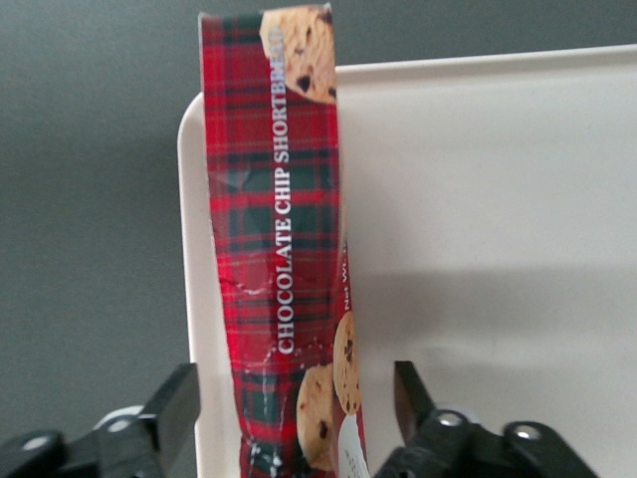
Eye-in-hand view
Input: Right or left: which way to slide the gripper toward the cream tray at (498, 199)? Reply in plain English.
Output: Right, as far as I can tell.
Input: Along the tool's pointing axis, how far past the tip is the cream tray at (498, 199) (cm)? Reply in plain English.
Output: About 3.8 cm along the axis.
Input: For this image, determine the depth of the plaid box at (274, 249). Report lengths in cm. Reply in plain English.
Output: Depth: 11.1 cm.
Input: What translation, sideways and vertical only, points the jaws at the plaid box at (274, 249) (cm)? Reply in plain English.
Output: You'd go 0.2 cm left and 5.9 cm up.
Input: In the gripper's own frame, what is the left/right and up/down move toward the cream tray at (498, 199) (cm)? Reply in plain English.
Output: Shift 10.0 cm right and 6.9 cm up.
